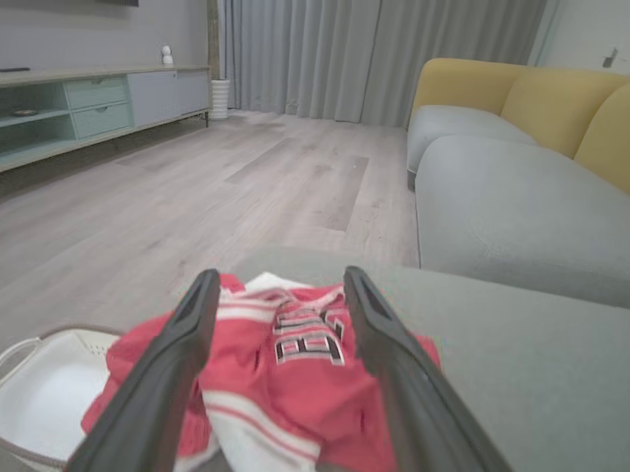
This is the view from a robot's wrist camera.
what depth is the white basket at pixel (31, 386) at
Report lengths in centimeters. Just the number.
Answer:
52.4
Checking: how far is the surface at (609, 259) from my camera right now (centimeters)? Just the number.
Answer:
64.2
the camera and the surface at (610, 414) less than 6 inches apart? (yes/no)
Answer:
no
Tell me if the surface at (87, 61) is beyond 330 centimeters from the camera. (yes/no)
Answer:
no
